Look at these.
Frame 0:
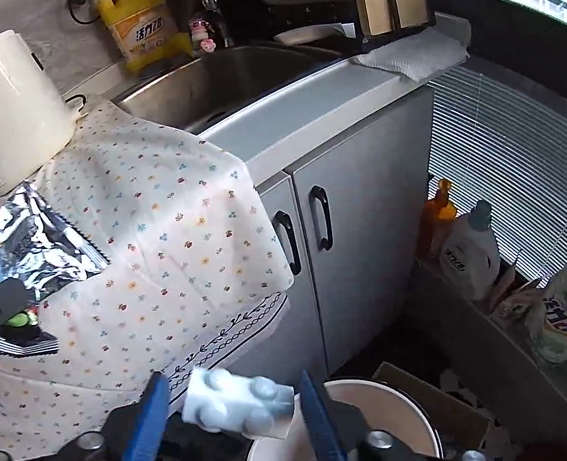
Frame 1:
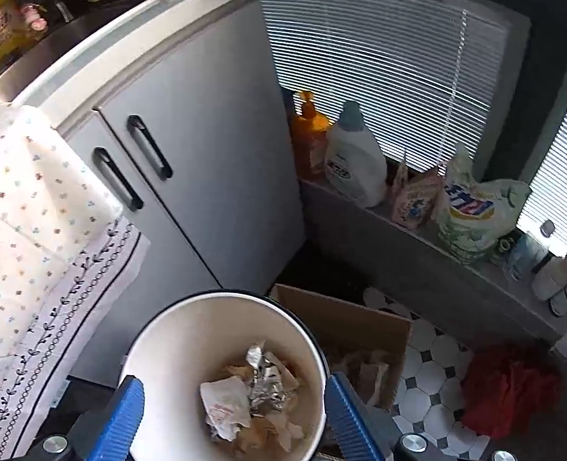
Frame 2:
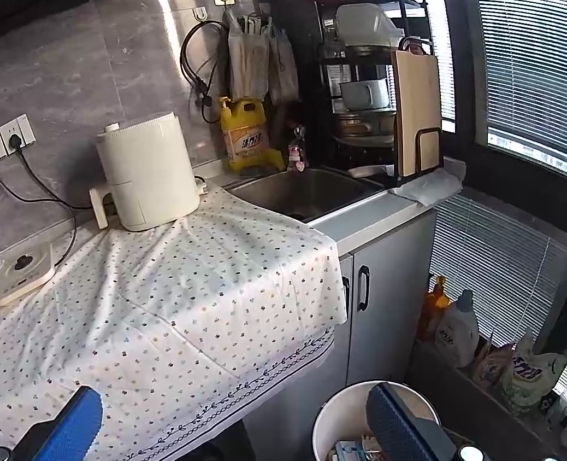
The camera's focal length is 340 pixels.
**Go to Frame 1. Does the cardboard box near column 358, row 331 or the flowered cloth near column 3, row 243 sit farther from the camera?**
The farther one is the cardboard box.

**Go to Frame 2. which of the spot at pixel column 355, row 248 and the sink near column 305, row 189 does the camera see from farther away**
The sink near column 305, row 189.

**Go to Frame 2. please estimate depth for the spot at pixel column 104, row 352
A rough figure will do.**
I'd estimate 42cm.

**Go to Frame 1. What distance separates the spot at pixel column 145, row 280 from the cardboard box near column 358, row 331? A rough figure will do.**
Best guess: 44cm.

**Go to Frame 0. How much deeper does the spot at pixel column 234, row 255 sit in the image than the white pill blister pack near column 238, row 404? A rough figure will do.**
I'd say 25cm.

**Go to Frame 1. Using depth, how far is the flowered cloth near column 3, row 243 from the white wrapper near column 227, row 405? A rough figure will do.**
About 40cm apart.

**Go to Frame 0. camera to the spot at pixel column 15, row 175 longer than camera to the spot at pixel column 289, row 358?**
no

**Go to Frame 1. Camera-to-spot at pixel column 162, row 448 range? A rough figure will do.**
The camera is 33cm from the spot at pixel column 162, row 448.

